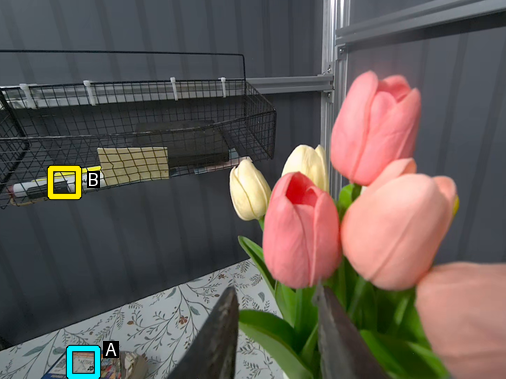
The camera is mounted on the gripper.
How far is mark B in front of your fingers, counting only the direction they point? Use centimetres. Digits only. 18.8
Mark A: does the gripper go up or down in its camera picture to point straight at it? down
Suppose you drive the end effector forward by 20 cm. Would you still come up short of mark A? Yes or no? no
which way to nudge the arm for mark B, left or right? left
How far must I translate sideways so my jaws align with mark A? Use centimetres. 27.9 left
